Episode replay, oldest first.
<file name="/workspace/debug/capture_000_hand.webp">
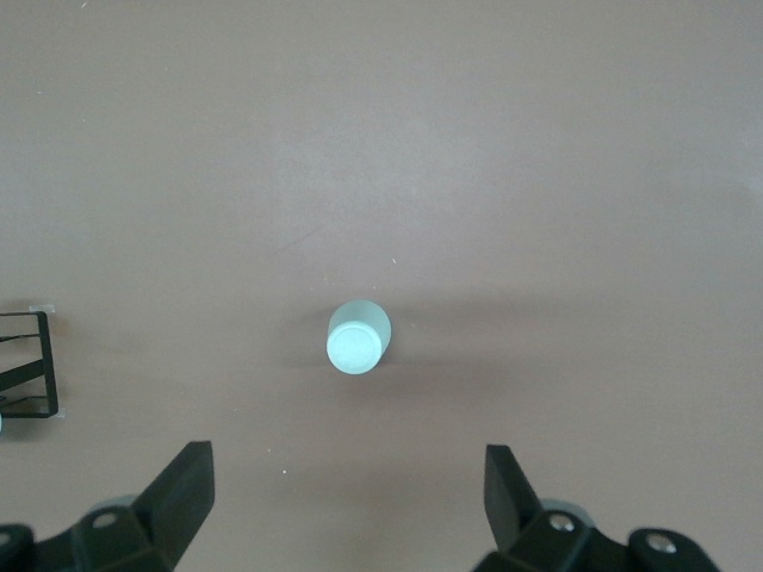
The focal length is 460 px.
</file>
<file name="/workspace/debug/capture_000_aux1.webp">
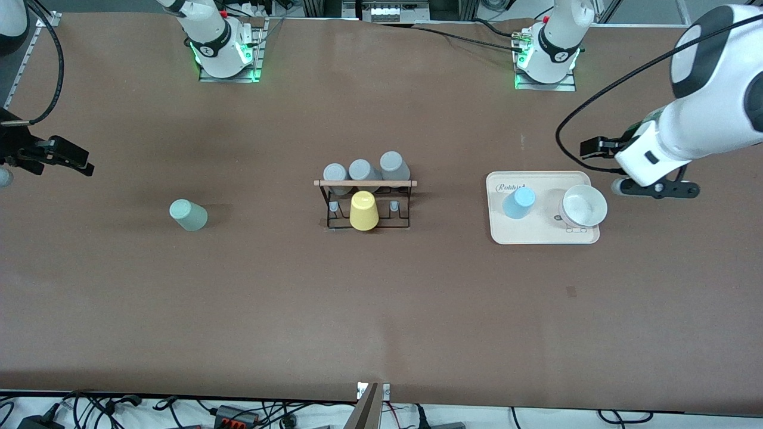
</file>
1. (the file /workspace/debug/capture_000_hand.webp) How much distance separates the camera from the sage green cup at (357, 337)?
I'd estimate 0.470 meters.
